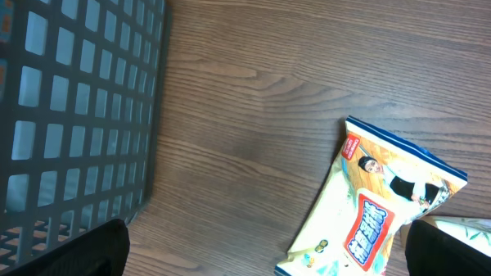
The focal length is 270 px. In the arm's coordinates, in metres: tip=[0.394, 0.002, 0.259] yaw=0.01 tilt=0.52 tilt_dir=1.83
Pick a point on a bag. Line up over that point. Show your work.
Bag: pixel (389, 182)
Going straight down, the gripper lands at: (288, 175)
Offset right in the picture ≈ 0.110 m
Offset up in the picture ≈ 0.000 m
Picture right, in the arm's axes = (cos(yaw), sin(yaw)) = (cos(0.01), sin(0.01)) = (1.000, 0.010)
Picture up, in the arm's axes = (-sin(yaw), cos(yaw)) = (-0.010, 1.000)
Move = offset right × picture right + offset up × picture up = 0.110 × (1.000, 0.010) + 0.000 × (-0.010, 1.000) = (0.110, 0.001) m
Target = tip + move = (0.394, 0.002) + (0.110, 0.001) = (0.504, 0.003) m
Length of the move = √(0.110² + 0.001²) = 0.110 m
Already lined up (within 0.02 m)? 0.110 ≥ 0.02, so no
